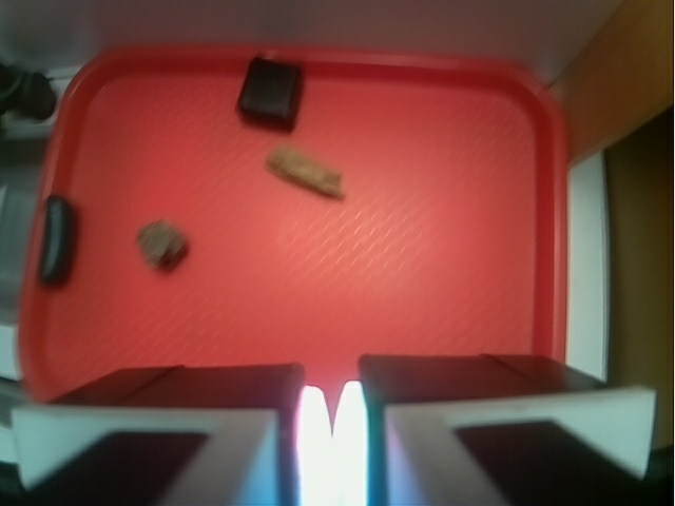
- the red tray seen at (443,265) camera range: 26cm.
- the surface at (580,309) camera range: 25cm.
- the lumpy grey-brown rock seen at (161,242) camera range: 25cm.
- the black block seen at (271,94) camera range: 27cm.
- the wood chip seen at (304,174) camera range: 27cm.
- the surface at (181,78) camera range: 29cm.
